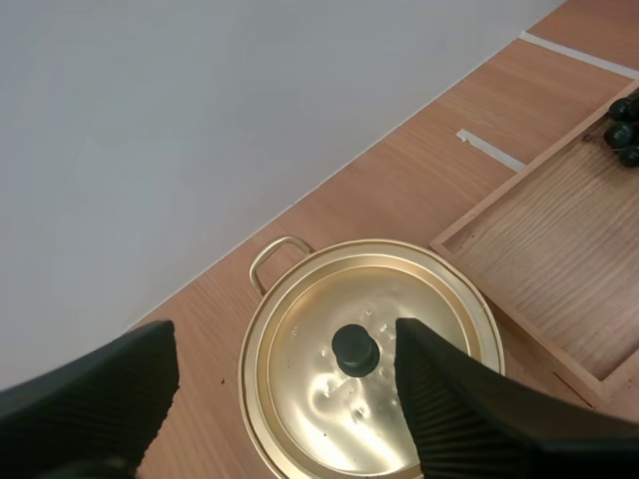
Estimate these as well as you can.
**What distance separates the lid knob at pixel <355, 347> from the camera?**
I'd say 0.23 meters.

